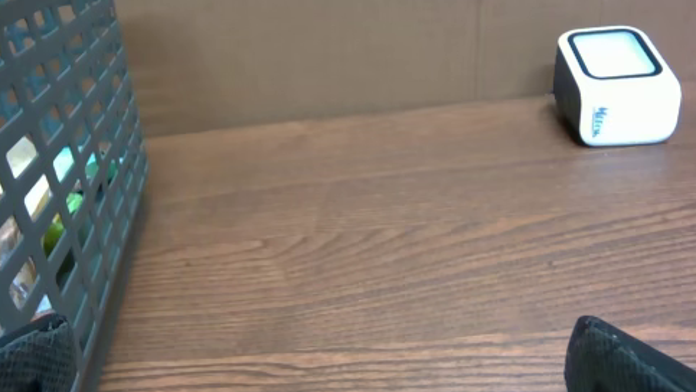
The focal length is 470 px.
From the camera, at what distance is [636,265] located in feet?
1.140

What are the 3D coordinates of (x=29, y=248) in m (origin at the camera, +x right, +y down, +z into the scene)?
(-0.138, 0.023, 0.193)

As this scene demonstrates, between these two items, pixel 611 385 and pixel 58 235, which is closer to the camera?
pixel 611 385

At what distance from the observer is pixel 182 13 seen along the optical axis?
56.0 cm

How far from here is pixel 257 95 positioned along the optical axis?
0.617 m

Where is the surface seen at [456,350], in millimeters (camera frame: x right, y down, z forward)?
(66, 95, 298)

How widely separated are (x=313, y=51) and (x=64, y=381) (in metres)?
0.549

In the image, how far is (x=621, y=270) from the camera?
0.346m

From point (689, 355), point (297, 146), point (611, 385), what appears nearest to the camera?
point (611, 385)

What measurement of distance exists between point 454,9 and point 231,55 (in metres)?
0.284

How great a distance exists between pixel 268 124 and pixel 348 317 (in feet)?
1.184

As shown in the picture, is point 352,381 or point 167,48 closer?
point 352,381

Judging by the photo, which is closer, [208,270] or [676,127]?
[208,270]

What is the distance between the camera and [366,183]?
474 millimetres

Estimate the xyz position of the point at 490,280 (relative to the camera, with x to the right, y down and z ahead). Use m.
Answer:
(0.102, 0.060, 0.348)

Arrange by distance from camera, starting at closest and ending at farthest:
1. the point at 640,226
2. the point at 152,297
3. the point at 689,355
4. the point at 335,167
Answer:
the point at 689,355
the point at 152,297
the point at 640,226
the point at 335,167

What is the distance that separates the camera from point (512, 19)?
1.890ft

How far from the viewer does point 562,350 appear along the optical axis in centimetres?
29.3

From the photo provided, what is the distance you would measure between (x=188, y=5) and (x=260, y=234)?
326 millimetres

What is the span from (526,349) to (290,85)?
437 mm

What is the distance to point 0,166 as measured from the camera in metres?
0.181

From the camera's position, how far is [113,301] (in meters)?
0.319

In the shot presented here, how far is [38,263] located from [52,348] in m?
0.146
